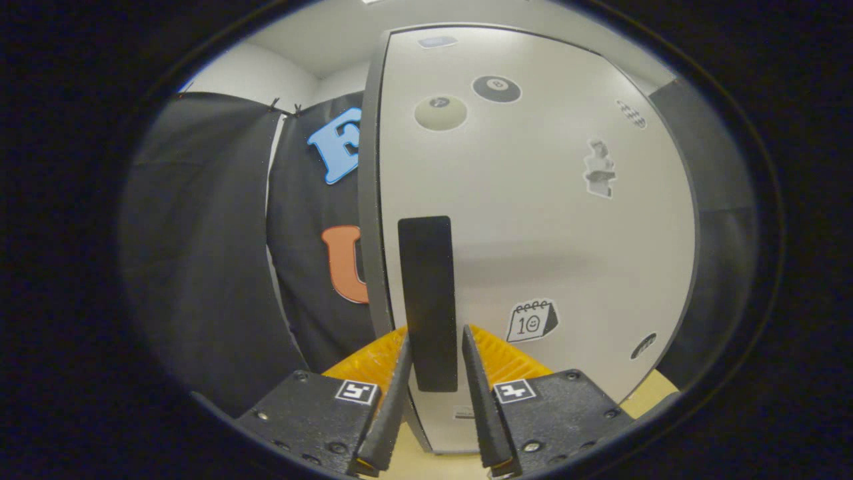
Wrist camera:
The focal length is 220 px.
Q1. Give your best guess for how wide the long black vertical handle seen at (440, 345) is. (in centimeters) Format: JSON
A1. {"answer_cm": 2.9}

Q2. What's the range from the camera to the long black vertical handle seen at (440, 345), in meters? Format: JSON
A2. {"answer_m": 0.124}

